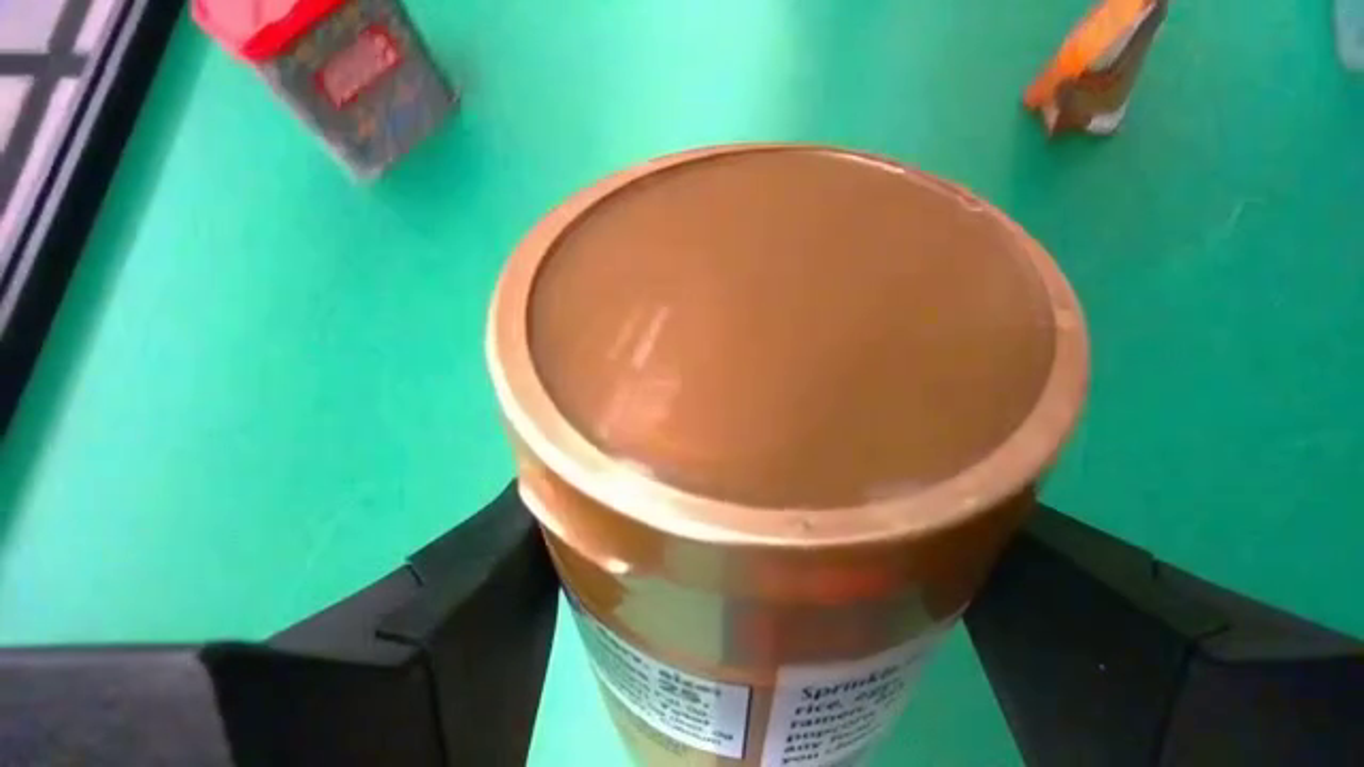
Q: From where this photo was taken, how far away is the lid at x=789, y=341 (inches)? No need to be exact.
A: Depth: 3 inches.
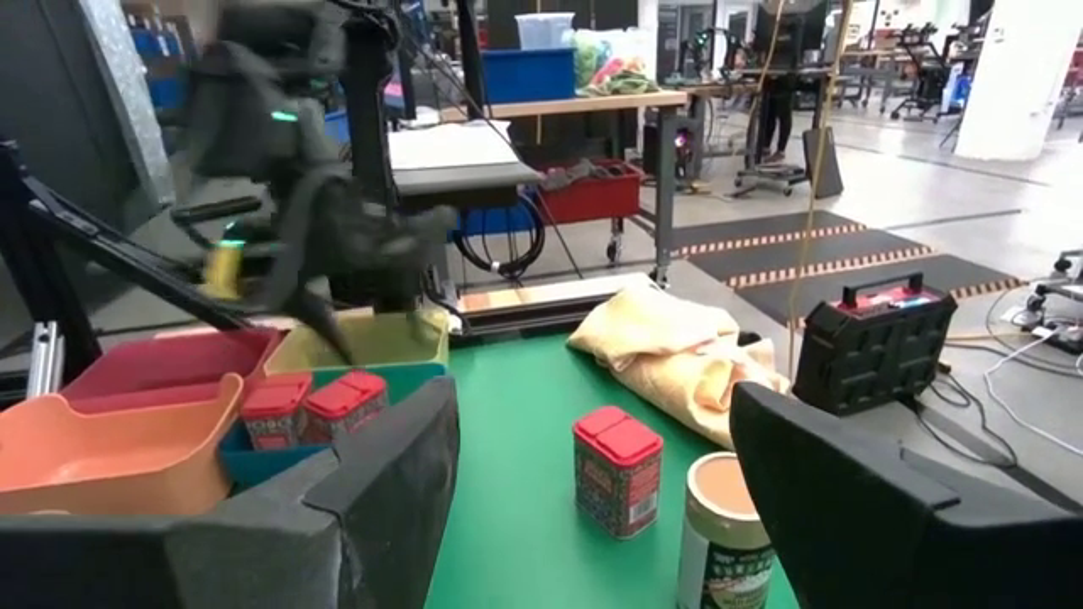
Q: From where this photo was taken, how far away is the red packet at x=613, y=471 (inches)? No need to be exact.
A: Depth: 16 inches.
